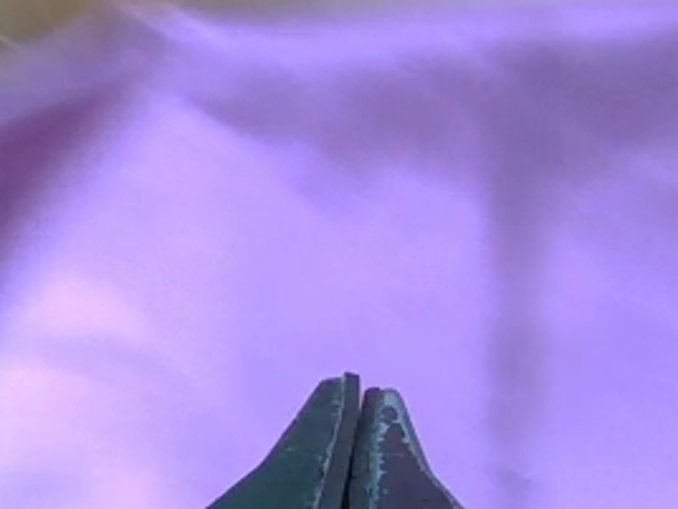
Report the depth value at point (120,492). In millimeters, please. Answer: 241
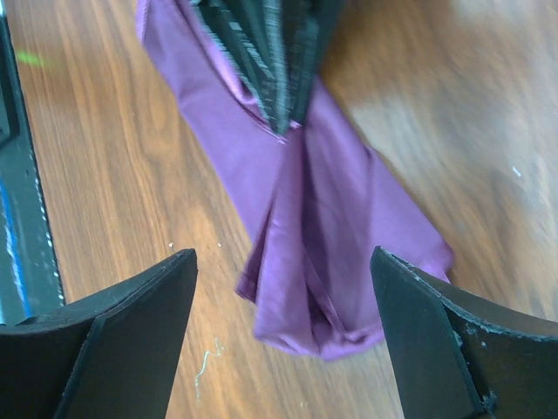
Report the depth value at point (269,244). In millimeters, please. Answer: 159
